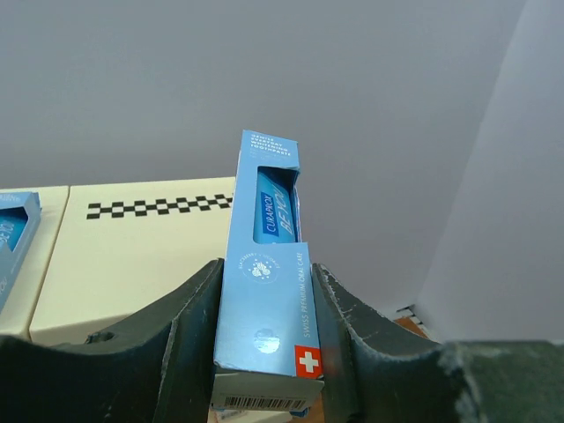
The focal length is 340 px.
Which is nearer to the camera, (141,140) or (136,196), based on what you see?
(136,196)

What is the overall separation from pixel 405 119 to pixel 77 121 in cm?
54.7

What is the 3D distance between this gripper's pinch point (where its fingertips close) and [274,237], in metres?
0.017

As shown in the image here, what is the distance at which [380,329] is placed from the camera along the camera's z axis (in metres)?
0.079

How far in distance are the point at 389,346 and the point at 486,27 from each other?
2.510 ft

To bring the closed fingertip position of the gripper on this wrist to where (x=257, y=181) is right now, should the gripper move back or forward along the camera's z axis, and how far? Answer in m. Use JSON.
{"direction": "forward", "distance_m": 0.035}

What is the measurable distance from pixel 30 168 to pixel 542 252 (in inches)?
34.04

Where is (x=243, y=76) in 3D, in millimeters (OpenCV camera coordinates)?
(-65, -203, 502)

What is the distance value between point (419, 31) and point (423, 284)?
63.6cm

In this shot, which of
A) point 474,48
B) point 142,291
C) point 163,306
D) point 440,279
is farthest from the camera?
point 440,279

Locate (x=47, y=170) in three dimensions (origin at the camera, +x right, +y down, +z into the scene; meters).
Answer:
(-0.325, -0.059, 0.459)

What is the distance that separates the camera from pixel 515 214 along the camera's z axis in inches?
27.28

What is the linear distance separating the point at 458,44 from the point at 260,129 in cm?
40.5

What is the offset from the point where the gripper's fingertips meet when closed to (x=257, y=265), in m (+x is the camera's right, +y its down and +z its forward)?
(-0.004, -0.004, -0.011)

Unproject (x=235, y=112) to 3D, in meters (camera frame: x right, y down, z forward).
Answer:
(-0.079, -0.155, 0.522)

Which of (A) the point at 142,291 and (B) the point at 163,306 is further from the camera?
(A) the point at 142,291

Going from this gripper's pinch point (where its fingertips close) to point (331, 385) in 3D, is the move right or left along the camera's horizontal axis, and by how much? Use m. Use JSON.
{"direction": "right", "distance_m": 0.021}

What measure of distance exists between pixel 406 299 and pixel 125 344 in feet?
3.168

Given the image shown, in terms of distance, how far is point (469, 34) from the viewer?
624 mm

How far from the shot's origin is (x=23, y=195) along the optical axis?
33.2 centimetres

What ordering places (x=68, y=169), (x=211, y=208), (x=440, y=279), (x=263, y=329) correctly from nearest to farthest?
(x=263, y=329) < (x=211, y=208) < (x=68, y=169) < (x=440, y=279)

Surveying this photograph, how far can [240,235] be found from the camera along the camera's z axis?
0.486ft

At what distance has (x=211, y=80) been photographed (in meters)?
0.488

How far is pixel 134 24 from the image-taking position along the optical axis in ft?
1.382

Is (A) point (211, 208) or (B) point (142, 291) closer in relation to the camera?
(B) point (142, 291)

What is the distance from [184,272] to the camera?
30.7 cm

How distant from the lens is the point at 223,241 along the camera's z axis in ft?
1.184
